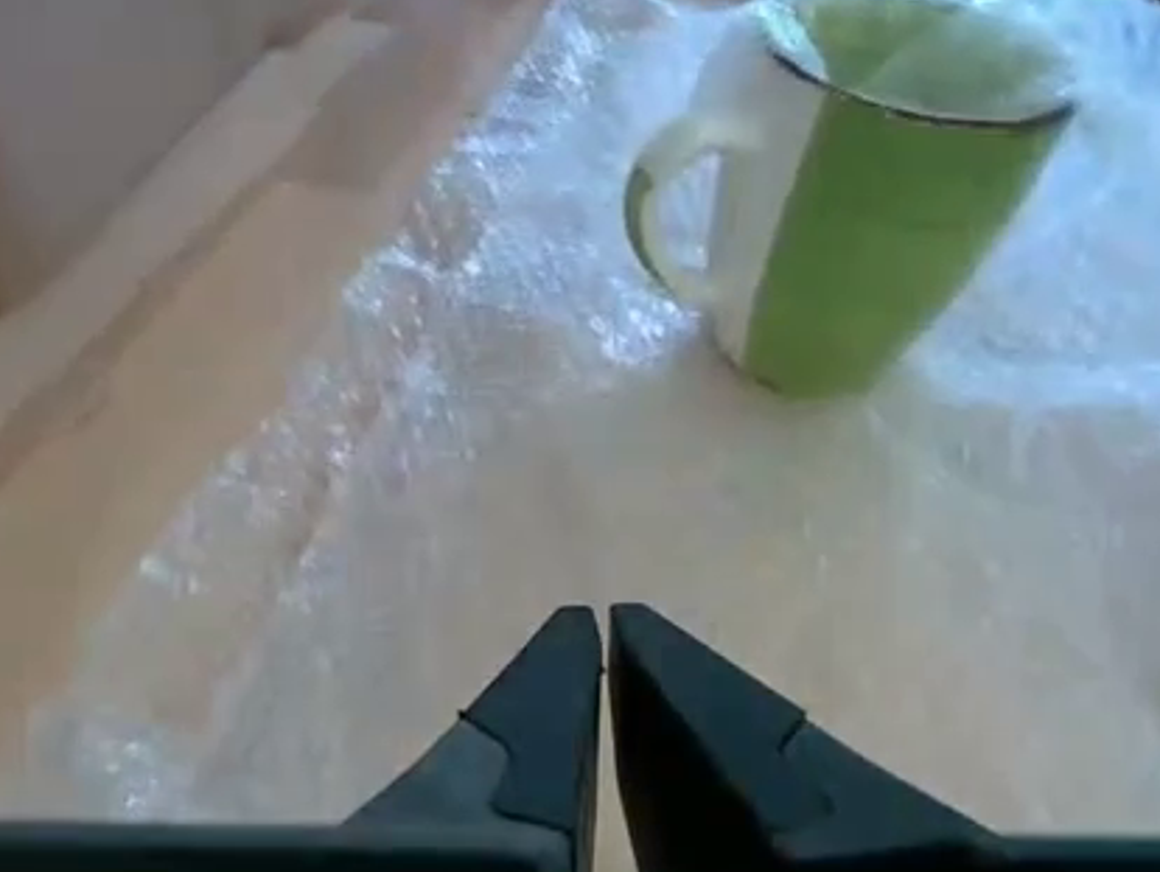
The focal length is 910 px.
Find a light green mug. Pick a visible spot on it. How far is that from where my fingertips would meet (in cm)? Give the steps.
Where the fingertips would meet: at (574, 646), depth ≈ 11.0 cm
Light green mug: at (878, 183), depth ≈ 24.0 cm
Ahead = object depth - fingertip depth = 24.0 - 11.0 = 13.0 cm
Right of the fingertips ≈ 9.3 cm
Down from the fingertips ≈ -10.0 cm
Total distance = √(ahead² + right² + down²) = √(13.0² + 9.3² + (-10.0)²) = 18.9 cm
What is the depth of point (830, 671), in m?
0.233
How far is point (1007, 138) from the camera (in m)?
0.226
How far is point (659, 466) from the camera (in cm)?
27.6
